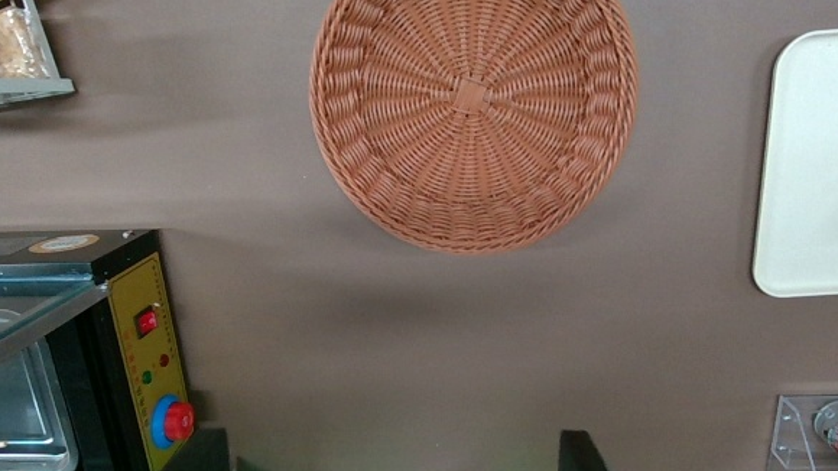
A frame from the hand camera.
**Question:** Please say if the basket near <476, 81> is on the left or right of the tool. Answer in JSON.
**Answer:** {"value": "right"}

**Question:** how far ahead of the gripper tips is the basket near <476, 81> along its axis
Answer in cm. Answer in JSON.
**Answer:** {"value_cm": 40.2}

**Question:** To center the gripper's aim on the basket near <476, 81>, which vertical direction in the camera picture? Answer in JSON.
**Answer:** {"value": "up"}

